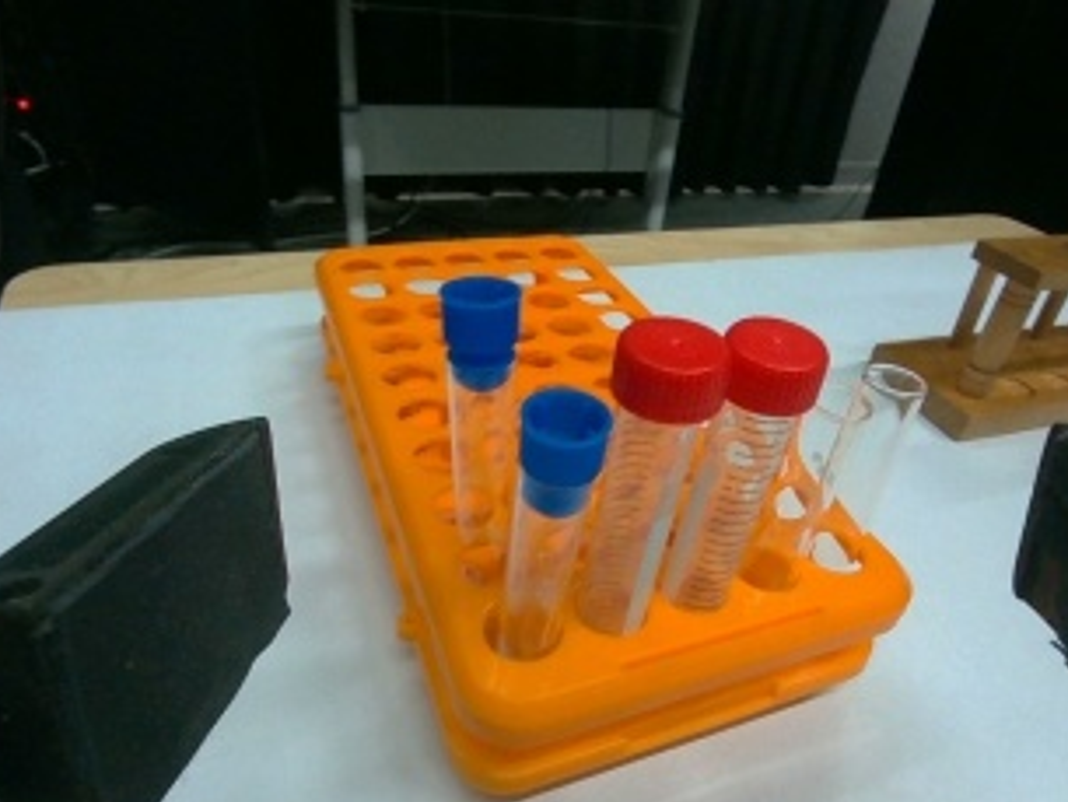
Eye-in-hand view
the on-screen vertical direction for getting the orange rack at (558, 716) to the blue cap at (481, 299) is up
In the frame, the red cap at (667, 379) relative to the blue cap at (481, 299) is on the right.
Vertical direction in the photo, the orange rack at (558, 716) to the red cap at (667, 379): up.
